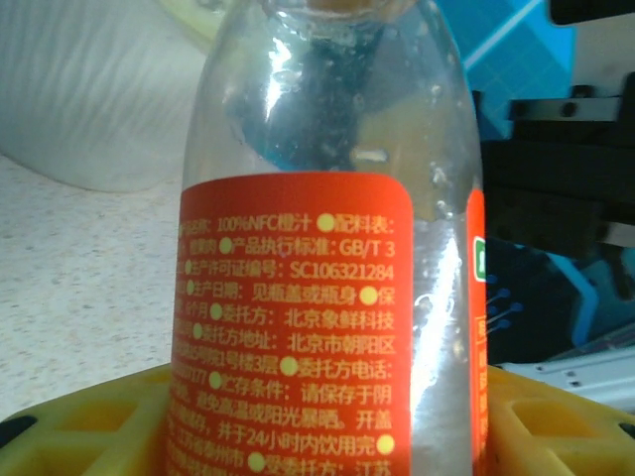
(1) How far does point (267, 20) sit from point (506, 162)? Measure in cm.
Solution: 14.0 centimeters
(2) distance from camera to point (538, 285)? Measure in cm.
Solution: 67.3 centimeters
(3) Estimate how far from the lens point (267, 20) is. Measure in cm.
Solution: 6.5 centimeters
(4) Is the separation between point (72, 183) and the camera under 17 centimeters? (yes/no)
Solution: No
(5) What depth would a depth sensor at the camera report for point (506, 162)? Measure in cm.
Solution: 17.0 centimeters
(6) I wonder if point (98, 60) is further away from the camera than point (514, 307). (yes/no)
Solution: No
(7) What depth does the camera see point (135, 132) at? Measure in cm.
Solution: 34.6 centimeters
(8) Not the pixel distance, the real one: how far is point (135, 132) from point (98, 60)? Measure in cm.
Solution: 7.0 centimeters
